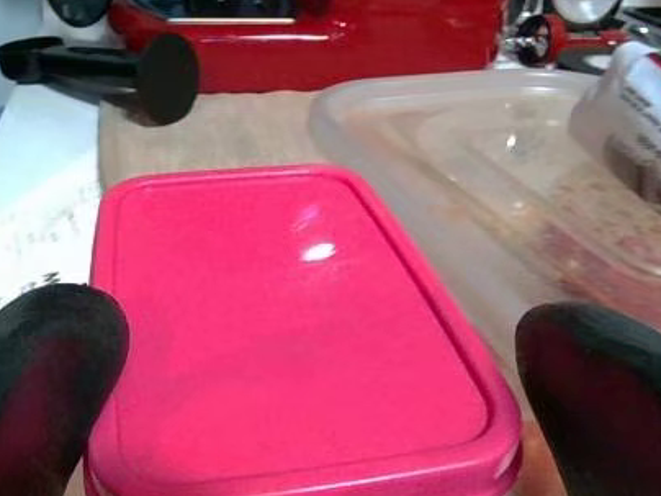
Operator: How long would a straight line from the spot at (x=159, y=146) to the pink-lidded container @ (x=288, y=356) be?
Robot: 25 centimetres
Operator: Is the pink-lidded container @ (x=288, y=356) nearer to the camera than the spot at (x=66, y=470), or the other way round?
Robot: The spot at (x=66, y=470)
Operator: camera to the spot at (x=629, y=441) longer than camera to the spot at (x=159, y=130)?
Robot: No
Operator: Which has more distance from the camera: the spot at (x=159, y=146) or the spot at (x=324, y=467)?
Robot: The spot at (x=159, y=146)
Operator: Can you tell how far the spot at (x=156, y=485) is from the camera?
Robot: 8 centimetres
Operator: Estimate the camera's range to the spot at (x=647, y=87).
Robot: 19 centimetres
